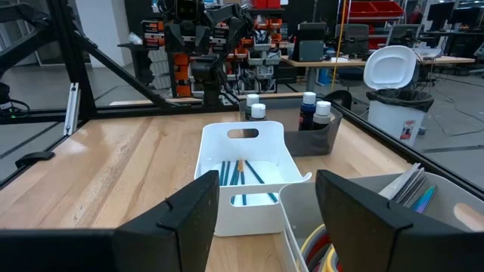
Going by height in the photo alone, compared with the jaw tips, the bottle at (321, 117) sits higher.
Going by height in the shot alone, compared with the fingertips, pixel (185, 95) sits higher.
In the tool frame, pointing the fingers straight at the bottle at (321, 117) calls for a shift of 14 centimetres right and 7 centimetres down.
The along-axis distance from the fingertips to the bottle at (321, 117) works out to 36 centimetres.
